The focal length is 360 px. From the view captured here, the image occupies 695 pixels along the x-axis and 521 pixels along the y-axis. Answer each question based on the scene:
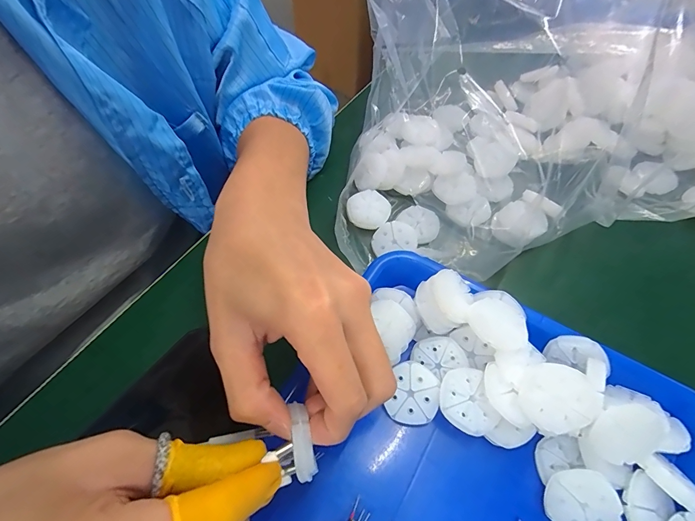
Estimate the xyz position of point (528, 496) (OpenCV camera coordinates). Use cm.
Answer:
(11.0, 14.3, 21.7)

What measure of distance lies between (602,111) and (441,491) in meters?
0.394

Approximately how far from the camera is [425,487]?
22.0 cm

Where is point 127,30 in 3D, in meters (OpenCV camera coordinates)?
(-0.140, -0.147, 0.228)

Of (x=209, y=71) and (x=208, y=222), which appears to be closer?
(x=209, y=71)

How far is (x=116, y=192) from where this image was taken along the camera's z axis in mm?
273

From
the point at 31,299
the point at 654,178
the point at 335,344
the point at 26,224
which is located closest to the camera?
the point at 335,344

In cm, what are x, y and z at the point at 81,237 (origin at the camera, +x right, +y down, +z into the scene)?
(-19.9, -1.8, 26.7)

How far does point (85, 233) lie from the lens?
26.8 centimetres

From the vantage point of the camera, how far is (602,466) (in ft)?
0.672

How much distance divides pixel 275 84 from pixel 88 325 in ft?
0.915

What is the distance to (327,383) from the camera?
6.19 inches

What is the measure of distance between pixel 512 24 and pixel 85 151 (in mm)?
351

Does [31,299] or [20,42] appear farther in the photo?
[31,299]

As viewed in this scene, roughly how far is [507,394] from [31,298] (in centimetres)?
33.6

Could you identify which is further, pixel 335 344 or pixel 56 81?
pixel 56 81

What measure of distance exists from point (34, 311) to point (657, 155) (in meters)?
0.566

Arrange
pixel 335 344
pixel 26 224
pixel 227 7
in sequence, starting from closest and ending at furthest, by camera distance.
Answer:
1. pixel 335 344
2. pixel 26 224
3. pixel 227 7

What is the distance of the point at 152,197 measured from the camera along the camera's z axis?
1.008 ft

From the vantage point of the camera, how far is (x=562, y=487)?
20.4 centimetres

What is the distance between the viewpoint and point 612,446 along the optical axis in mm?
209

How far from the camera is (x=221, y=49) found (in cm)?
28.2

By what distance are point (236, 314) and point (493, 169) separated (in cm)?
29.0
